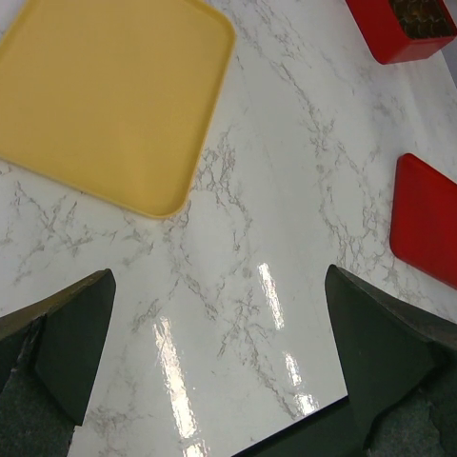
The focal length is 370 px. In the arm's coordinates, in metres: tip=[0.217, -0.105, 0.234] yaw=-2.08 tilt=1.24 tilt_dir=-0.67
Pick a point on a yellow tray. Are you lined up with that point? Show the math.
Yellow tray: at (94, 95)
Going straight down, the gripper lands at: (117, 320)
Gap right in the image ~ -0.044 m
Gap up in the image ~ 0.230 m
Image right, in the arm's axes = (cos(yaw), sin(yaw)) = (cos(-2.08), sin(-2.08)) = (-0.487, -0.873)
Image up, in the arm's axes = (-sin(yaw), cos(yaw)) = (0.873, -0.487)
Move = gap right * image right + gap up * image up = -0.044 * (-0.487, -0.873) + 0.230 * (0.873, -0.487) = (0.222, -0.074) m
Goal = tip + move = (0.217, -0.105) + (0.222, -0.074) = (0.439, -0.179) m
Distance to move = sqrt(0.222**2 + (-0.074)**2) = 0.234 m
Lined up (within 0.02 m)? 0.234 >= 0.02, so no
